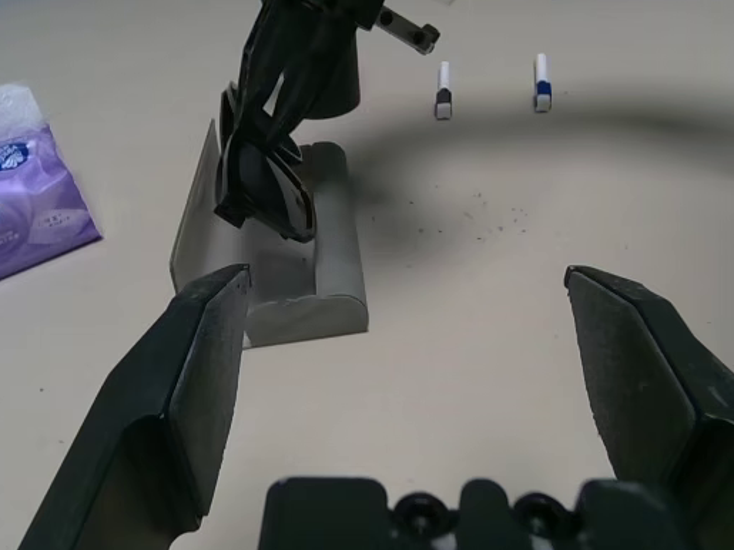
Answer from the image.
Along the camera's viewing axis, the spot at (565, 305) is 10 in out.
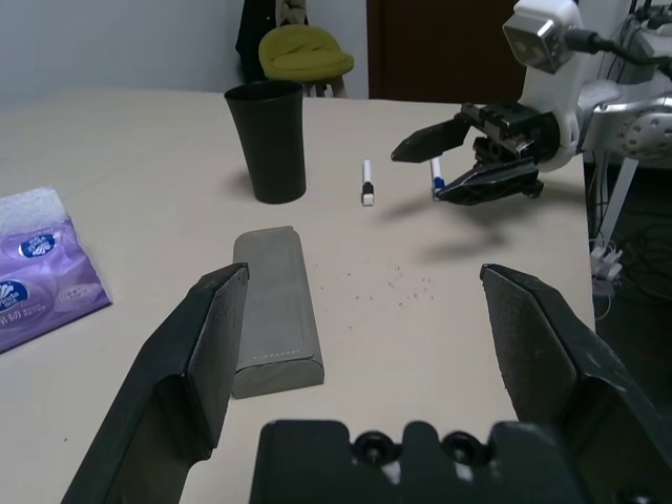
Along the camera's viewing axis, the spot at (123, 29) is 66 in out.
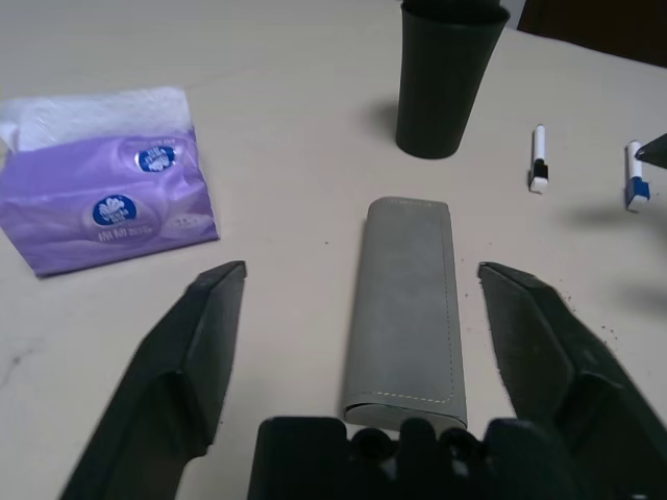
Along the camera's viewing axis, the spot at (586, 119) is 17 in out.
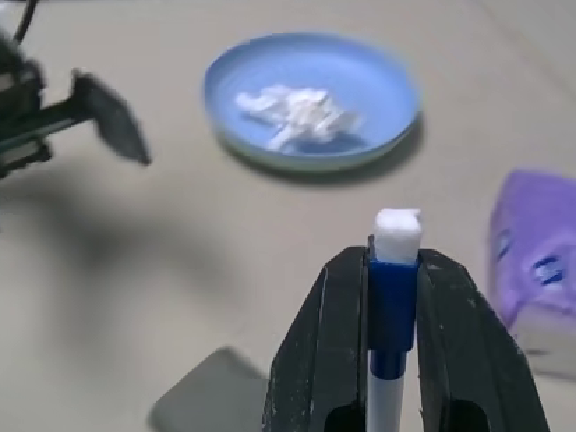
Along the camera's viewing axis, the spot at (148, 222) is 16 in out.
